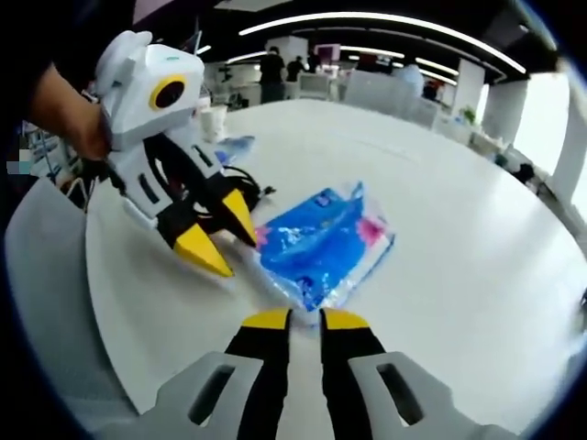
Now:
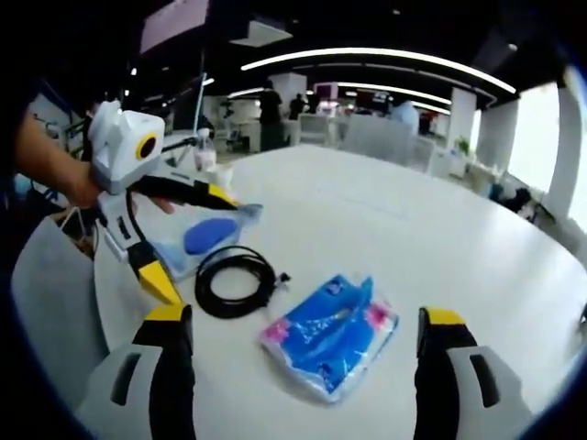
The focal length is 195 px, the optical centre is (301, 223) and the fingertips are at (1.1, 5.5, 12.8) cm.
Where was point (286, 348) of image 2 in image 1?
[262, 253]
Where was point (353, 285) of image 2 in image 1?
[344, 198]
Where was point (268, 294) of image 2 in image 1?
[250, 206]
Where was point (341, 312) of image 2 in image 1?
[328, 222]
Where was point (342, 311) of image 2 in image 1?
[330, 221]
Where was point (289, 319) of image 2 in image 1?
[269, 226]
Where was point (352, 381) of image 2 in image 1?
[337, 300]
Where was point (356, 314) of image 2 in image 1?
[345, 225]
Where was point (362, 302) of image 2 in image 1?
[353, 213]
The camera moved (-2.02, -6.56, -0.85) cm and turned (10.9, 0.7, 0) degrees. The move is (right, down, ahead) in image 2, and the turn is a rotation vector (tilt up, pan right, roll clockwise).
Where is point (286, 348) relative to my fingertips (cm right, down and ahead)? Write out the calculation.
Match in image 1: (262, 253)
Lens distortion: too large to triangulate
Depth by eye ~ 15.8 cm
Right of the camera ~ -1.5 cm
Down from the camera ~ 12.0 cm
Offset = (right, down, depth) - fingertips = (-1.5, 12.0, 15.8) - (1.1, 5.5, 12.8) = (-2.6, 6.5, 3.0) cm
Between the fingers? no
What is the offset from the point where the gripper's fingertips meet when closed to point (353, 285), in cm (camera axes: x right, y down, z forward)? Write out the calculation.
Match in image 1: (344, 198)
Lens distortion: too large to triangulate
Depth by eye ~ 23.2 cm
Right of the camera ~ 6.5 cm
Down from the camera ~ 7.9 cm
Offset = (right, down, depth) - fingertips = (6.5, 7.9, 23.2) - (1.1, 5.5, 12.8) = (5.4, 2.4, 10.4) cm
Between the fingers? no
